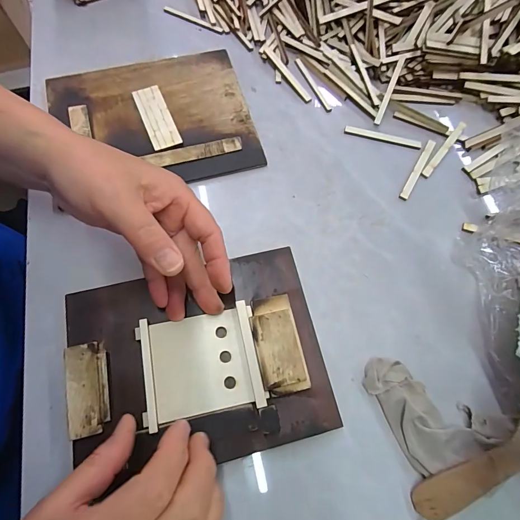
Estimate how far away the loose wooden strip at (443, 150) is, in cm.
33.7
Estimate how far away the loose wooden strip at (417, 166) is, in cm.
33.0
